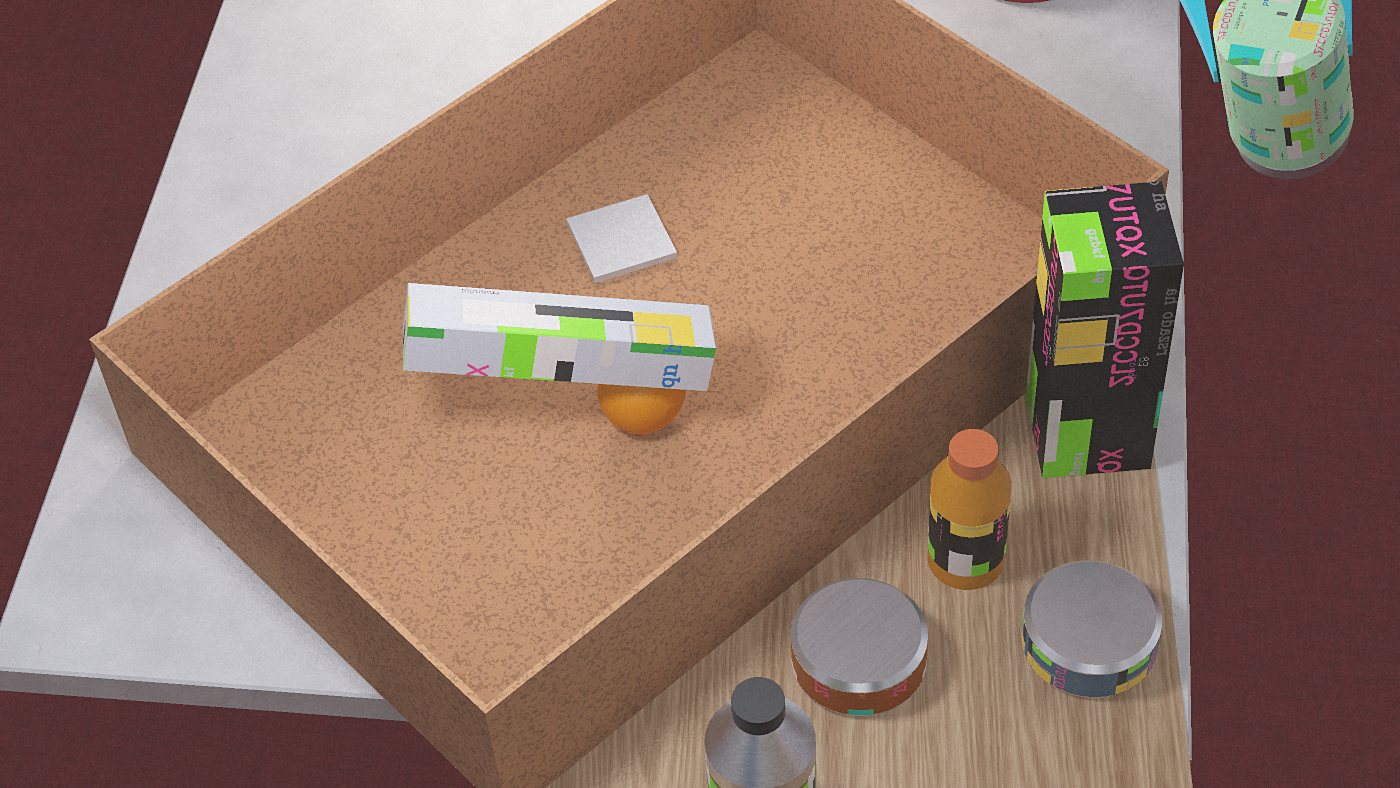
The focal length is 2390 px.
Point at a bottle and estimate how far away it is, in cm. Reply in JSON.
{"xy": [969, 513], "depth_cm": 147.5}
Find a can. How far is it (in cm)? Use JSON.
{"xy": [1091, 628], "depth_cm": 147.3}
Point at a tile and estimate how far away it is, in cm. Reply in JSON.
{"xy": [621, 238], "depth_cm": 173.5}
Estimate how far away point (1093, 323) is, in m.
1.47
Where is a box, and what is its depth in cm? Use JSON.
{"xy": [1102, 327], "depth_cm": 147.5}
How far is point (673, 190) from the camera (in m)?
1.77
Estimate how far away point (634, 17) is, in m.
1.76
